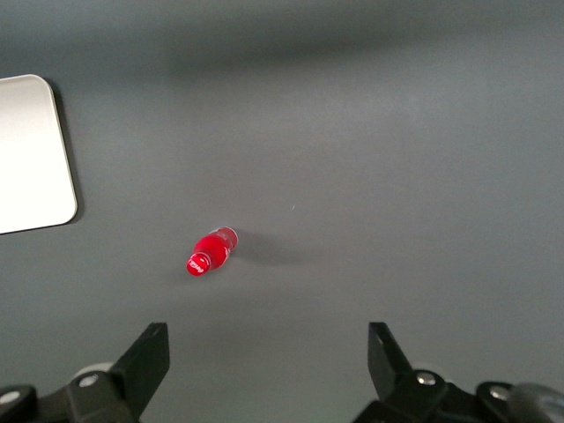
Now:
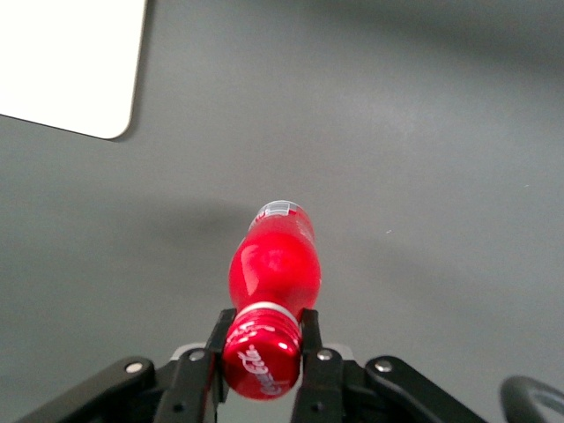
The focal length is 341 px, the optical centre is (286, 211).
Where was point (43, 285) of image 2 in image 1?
[57, 353]
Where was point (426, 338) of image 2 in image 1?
[360, 278]
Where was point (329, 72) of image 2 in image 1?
[201, 114]
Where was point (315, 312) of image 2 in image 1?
on the gripper
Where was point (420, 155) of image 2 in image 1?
[290, 144]
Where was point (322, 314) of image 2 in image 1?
[273, 290]
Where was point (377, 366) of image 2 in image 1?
on the gripper
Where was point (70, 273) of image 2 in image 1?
[74, 335]
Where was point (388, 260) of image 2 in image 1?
[303, 229]
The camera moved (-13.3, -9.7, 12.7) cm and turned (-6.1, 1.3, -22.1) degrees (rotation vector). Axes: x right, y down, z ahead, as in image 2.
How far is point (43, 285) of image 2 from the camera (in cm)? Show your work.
In image 1: (57, 353)
Lens distortion: small
Without the rotation = (57, 353) rotated by (6.1, -1.3, 22.1) degrees = (22, 219)
Shift in y = 219 - 285 = -66 px
Pixels from centre = 219 - 211 = 8 px
Depth = (focal length × move down - pixels from centre × move ahead) / shift = (341 × (-9.7) - 8 × 12.7) / (-66) = (-3307.7 - 101.6) / (-66) = -3409.3 / (-66) = 51.7 cm
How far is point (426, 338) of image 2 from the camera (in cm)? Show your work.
In image 1: (360, 278)
Lens distortion: small
Without the rotation = (360, 278) rotated by (6.1, -1.3, 22.1) degrees = (328, 262)
Shift in x = 328 - 426 = -98 px
Pixels from centre = 328 - 286 = 42 px
Depth = (focal length × move right - pixels from centre × move ahead) / shift = (341 × (-13.3) - 42 × 12.7) / (-98) = (-4535.3 - 533.4) / (-98) = -5068.7 / (-98) = 51.7 cm
